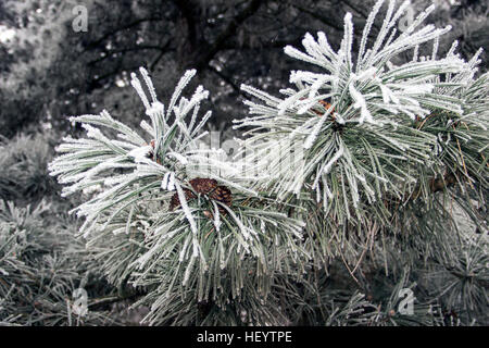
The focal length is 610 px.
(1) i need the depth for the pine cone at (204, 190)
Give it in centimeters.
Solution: About 62cm.
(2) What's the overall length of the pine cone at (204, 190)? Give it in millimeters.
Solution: About 60mm.
